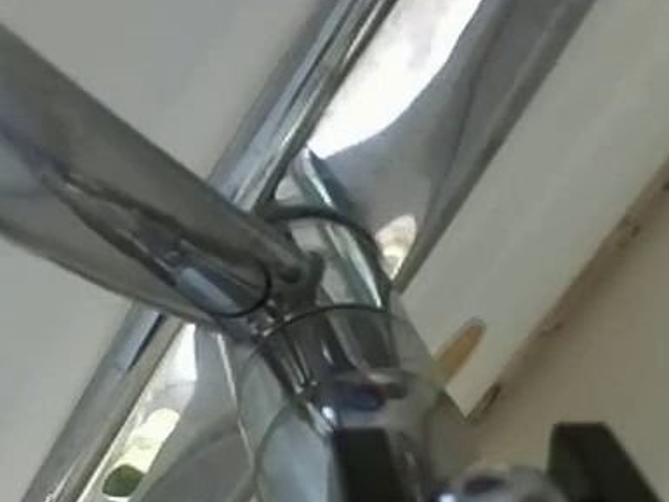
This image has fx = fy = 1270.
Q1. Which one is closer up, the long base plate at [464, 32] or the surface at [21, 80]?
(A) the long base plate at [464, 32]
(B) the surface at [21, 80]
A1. (B)

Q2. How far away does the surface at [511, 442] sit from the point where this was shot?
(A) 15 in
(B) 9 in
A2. (A)

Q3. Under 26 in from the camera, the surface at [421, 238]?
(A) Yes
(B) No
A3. (A)

